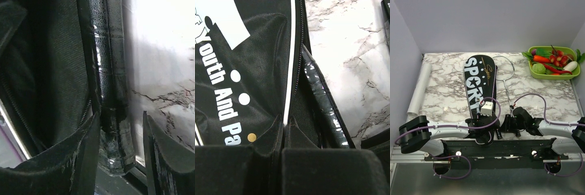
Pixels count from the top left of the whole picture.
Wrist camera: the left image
Question: Camera distance of the racket handle at pixel <109, 38>? A rough figure will do.
Answer: Roughly 13 cm.

Question: What's the range from the camera to point <189, 132>? A rough figure will do.
Answer: Roughly 13 cm.

Question: Report the depth value at point <190, 134>. A rough figure will do.
Answer: Roughly 13 cm.

Question: Range to point <168, 141>? A rough figure will do.
Answer: Roughly 10 cm.

